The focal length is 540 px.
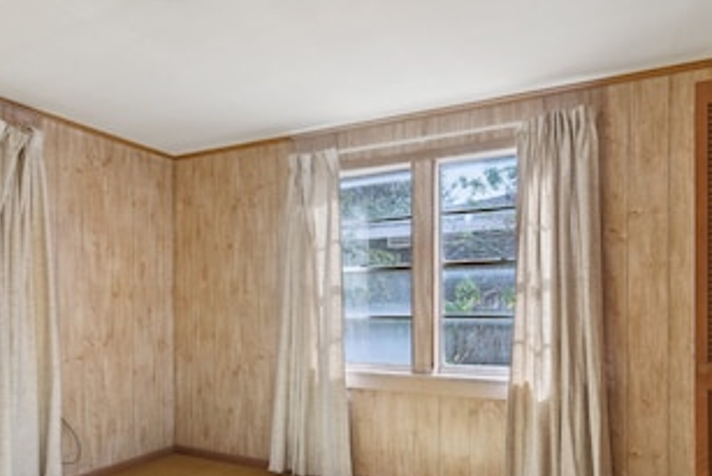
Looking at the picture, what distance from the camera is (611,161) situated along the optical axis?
3188mm

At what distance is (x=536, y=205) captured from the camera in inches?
128

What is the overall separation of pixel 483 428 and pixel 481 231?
1.25m

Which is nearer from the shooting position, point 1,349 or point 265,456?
point 1,349

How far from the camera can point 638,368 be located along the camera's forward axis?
2981mm

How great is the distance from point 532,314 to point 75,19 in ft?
9.07

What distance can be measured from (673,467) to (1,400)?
3733mm

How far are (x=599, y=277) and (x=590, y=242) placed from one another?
20cm

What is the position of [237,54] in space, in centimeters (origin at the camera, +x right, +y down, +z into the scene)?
(-59, -88, 281)

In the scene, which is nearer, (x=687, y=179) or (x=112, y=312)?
(x=687, y=179)

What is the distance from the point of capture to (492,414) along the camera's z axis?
130 inches

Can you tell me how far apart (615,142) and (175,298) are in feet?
11.2

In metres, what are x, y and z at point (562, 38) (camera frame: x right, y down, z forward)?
(0.96, -0.90, 2.72)

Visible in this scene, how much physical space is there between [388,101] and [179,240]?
7.09 ft

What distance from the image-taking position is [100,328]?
3852mm

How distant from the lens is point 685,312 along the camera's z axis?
292cm

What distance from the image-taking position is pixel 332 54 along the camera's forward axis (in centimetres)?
284

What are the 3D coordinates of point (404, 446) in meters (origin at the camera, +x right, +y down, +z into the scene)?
(0.32, 1.42, 3.53)

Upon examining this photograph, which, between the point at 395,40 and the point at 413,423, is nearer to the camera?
the point at 395,40

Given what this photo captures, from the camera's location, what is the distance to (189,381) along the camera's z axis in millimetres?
4382

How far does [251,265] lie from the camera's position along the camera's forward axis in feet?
13.8
